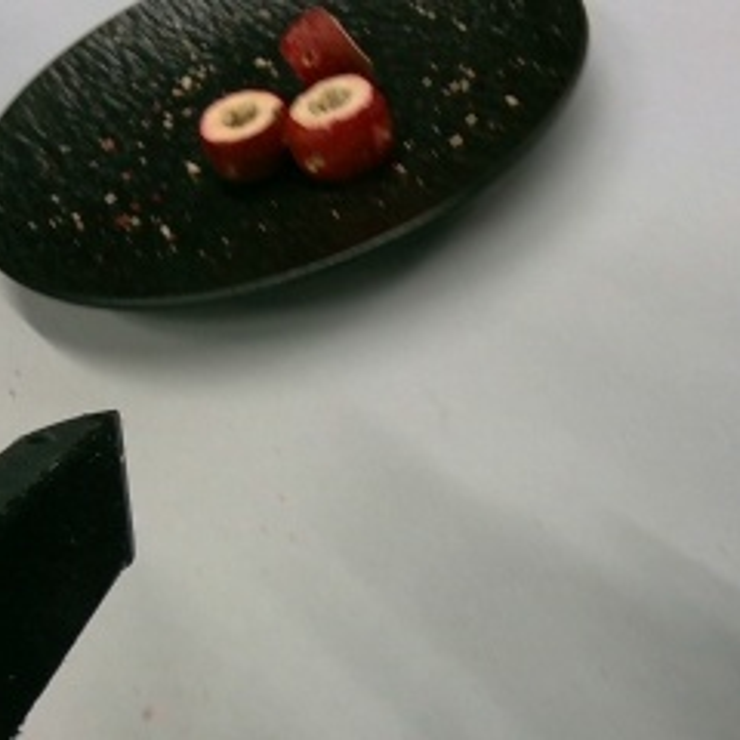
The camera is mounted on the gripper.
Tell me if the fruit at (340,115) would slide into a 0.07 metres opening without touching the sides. yes
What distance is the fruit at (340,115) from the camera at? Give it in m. 0.184
